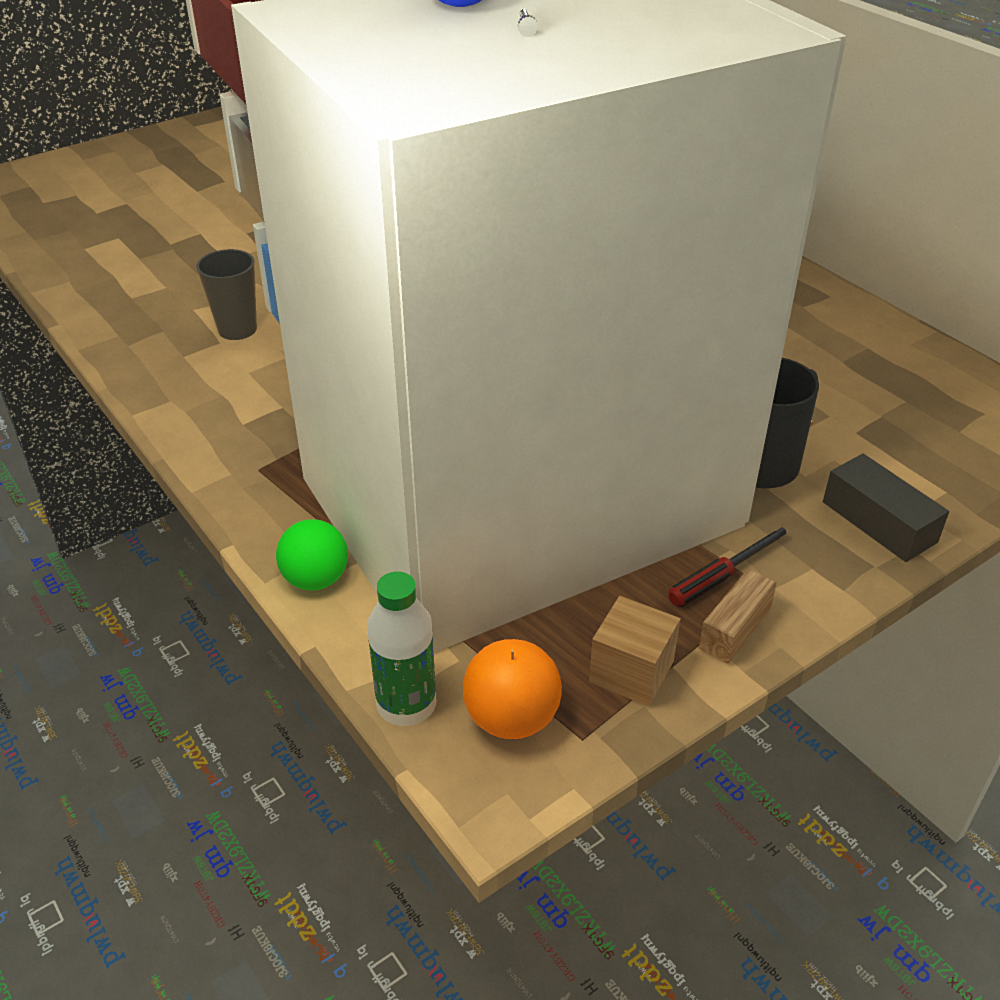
(1) camera-to-cup near (230,291) minus camera-to-cube near (633,650)? Use cm. Leave out the unit.
Solution: 39.4
(2) Which of the block near (737,616) and the spot at pixel (874,721) is the camera farther from?
Solution: spot at pixel (874,721)
(3) Give me the range from the camera to the screwdriver near (716,572). Use cm. Leave out the unit.
Solution: 105.2
(4) ok so the spot at pixel (129,849) and the spot at pixel (623,551), which one is further away from the camera in this shot
Solution: spot at pixel (129,849)
(5) Depth reading at the spot at pixel (485,615)? Use cm. Leave out the unit.
Solution: 100.8
